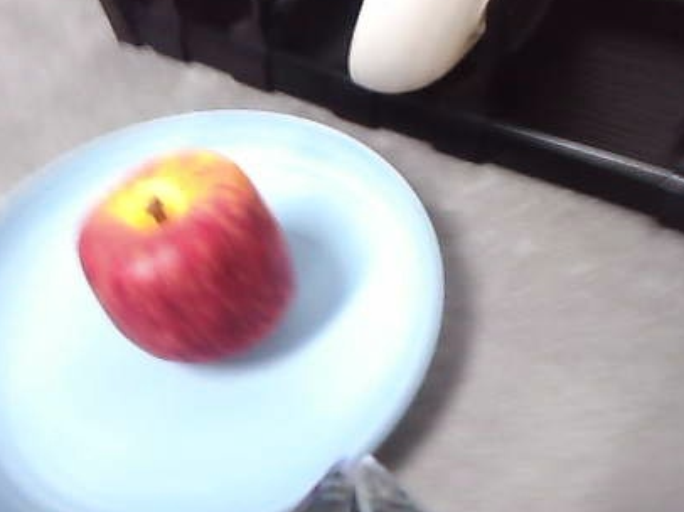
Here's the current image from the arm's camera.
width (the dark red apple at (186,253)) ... 6.4 centimetres.
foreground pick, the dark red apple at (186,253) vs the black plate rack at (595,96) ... The dark red apple.
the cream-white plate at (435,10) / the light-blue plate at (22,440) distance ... 20.8 centimetres.
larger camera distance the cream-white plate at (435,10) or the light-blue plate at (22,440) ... The light-blue plate.
